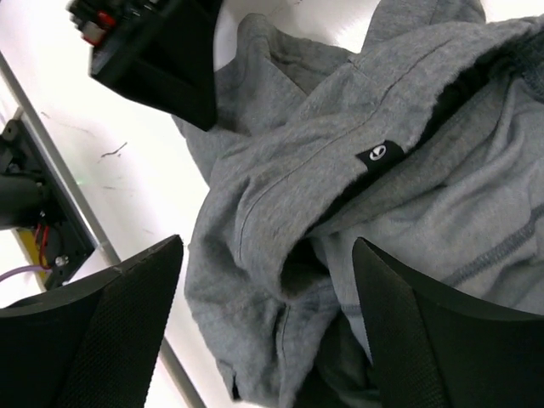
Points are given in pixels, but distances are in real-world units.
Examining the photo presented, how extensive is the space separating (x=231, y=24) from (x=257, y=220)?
0.183 m

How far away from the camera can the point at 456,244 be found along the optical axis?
169mm

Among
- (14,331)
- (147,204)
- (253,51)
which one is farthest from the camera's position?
(147,204)

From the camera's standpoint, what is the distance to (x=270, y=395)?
21.9 cm

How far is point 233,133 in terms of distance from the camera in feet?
0.803

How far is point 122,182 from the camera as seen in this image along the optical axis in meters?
0.337

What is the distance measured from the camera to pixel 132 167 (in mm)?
330

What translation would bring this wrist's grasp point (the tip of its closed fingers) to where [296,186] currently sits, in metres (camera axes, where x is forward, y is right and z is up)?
(0.019, 0.014, 0.027)

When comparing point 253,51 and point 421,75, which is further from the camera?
point 253,51

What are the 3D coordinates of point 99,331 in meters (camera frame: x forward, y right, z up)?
(0.080, -0.044, -0.032)

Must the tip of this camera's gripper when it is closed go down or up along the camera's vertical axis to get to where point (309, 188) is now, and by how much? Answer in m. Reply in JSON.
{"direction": "up", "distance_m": 0.026}

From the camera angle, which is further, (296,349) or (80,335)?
(296,349)

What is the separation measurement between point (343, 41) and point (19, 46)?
0.400m

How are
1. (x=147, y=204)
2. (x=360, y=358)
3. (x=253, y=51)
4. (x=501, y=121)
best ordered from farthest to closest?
(x=147, y=204)
(x=253, y=51)
(x=360, y=358)
(x=501, y=121)

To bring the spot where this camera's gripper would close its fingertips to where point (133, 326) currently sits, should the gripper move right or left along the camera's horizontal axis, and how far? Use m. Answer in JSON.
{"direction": "left", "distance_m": 0.038}

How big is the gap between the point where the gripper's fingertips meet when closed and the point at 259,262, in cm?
2.4

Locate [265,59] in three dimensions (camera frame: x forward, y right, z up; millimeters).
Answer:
(229, -10, 98)

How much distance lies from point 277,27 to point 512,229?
0.208 m

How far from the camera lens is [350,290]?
0.182 m

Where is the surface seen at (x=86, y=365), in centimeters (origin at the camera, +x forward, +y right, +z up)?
(7.5, -4.4, -3.7)

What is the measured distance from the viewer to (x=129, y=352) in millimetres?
96

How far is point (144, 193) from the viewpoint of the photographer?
12.78 inches

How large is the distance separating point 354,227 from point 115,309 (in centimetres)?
13.5

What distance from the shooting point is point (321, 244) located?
0.641 ft

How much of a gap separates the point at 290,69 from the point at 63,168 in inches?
11.65

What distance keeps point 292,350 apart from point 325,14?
0.753 ft
